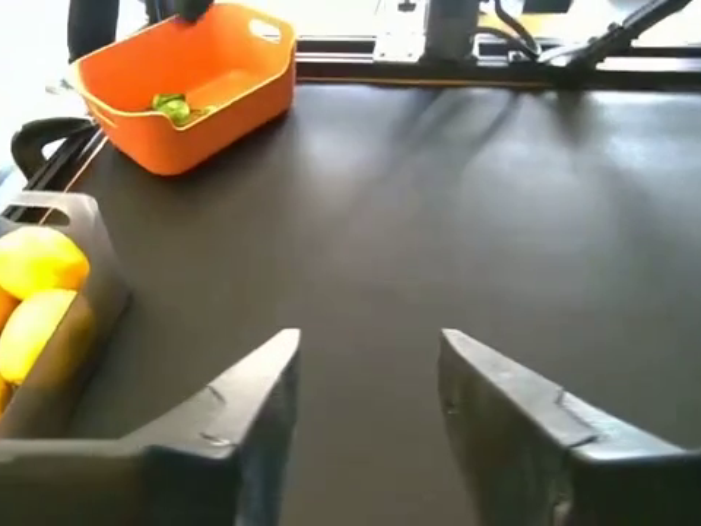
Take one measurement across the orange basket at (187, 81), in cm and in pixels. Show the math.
Actual span ≈ 19.9 cm
Edge pixels: (103, 128), (295, 41)
Apparent span = sqrt((295 - 103)^2 + (128 - 41)^2) = 211 px
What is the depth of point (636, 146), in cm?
42.6
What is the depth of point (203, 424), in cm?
6.3
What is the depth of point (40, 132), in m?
0.458
